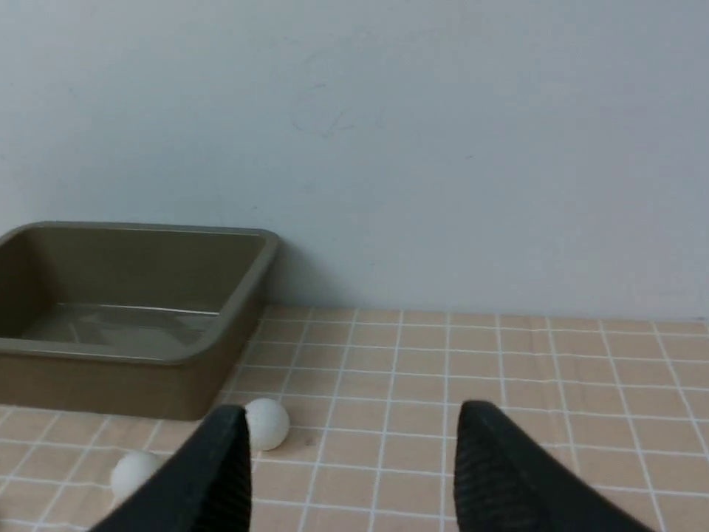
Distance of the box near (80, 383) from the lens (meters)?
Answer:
0.544
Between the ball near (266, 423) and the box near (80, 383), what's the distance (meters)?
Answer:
0.165
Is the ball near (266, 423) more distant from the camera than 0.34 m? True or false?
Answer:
True.
